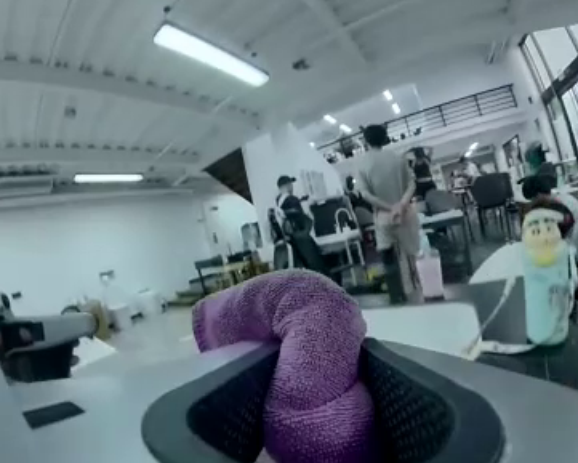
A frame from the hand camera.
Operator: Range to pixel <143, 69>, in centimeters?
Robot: 195.1 centimeters.
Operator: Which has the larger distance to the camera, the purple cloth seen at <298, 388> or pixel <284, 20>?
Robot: Pixel <284, 20>.
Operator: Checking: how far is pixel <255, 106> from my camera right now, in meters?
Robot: 3.276 meters.
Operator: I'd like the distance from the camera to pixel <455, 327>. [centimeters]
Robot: 42.8 centimeters.
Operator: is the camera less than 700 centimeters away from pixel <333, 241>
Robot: Yes.
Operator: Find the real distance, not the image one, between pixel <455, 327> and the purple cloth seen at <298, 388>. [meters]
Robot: 0.511 meters.
